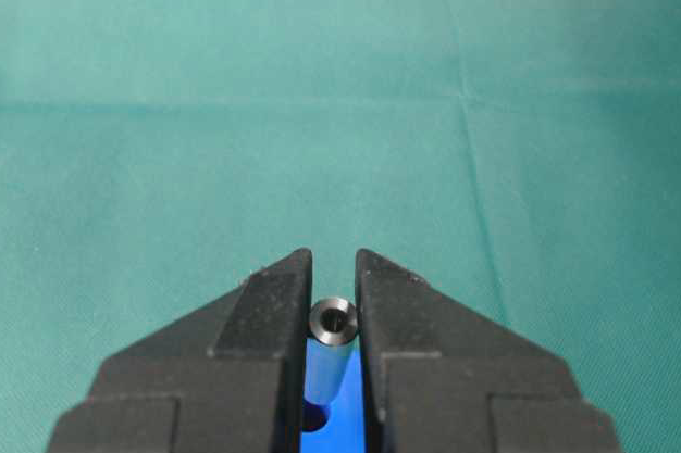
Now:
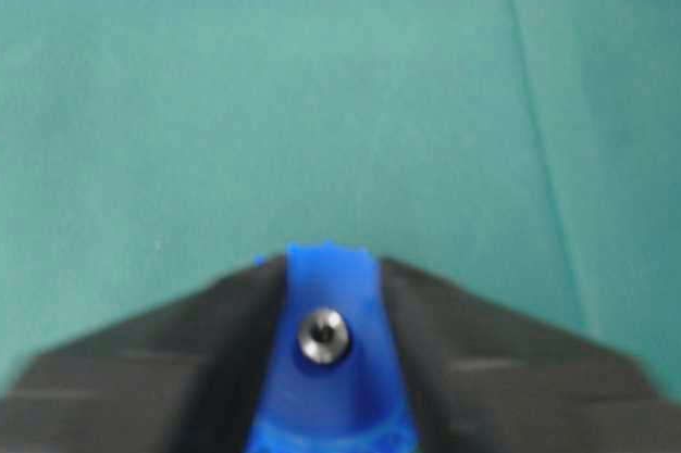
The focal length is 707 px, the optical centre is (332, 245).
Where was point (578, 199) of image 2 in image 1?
[518, 290]
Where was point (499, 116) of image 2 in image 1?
[453, 221]
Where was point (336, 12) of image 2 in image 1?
[319, 135]
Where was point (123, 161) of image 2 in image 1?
[144, 262]
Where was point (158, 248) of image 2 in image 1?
hidden
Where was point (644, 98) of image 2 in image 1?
[573, 204]
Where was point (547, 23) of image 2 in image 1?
[493, 142]
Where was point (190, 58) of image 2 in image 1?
[199, 174]
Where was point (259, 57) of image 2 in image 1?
[255, 173]
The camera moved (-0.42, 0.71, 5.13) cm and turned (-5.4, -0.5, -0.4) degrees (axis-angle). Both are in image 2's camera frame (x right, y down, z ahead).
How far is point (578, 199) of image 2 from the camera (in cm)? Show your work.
Same point in image 1: (518, 290)
Lens distortion: small
Corrected for the turn = (518, 290) rotated by (5.4, 0.5, 0.4) degrees = (524, 225)
Disparity in x = 524 - 578 = -54 px
Pixels from centre = 524 - 332 = 192 px
Depth = (focal length * move right - pixels from centre * move ahead) / disparity = (707 * (-0.42) - 192 * 5.13) / (-54) = (-296.94 - 984.96) / (-54) = -1281.9 / (-54) = 23.7 cm
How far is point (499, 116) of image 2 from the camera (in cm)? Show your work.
Same point in image 1: (453, 221)
Lens distortion: small
Corrected for the turn = (453, 221) rotated by (5.4, 0.5, 0.4) degrees = (461, 155)
Disparity in y = 155 - 116 = 39 px
Pixels from centre = 155 - 245 = -90 px
Depth = (focal length * move down - pixels from centre * move ahead) / disparity = (707 * 0.71 - (-90) * 5.13) / 39 = (501.97 - (-461.7)) / 39 = 963.67 / 39 = 24.7 cm
